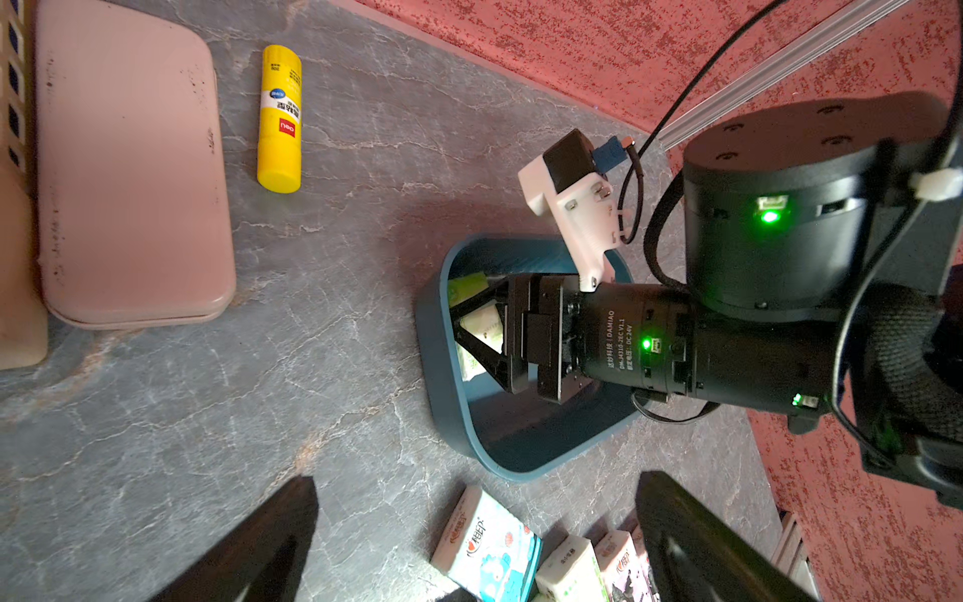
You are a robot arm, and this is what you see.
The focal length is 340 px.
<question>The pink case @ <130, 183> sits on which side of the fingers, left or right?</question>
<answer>Left</answer>
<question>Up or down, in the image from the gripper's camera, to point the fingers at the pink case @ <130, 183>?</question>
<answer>Up</answer>
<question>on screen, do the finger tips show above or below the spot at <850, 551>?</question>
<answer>Above</answer>
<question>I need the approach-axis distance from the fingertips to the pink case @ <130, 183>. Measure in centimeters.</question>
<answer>11.3 centimeters</answer>
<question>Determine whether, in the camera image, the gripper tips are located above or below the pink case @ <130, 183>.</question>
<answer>Below</answer>
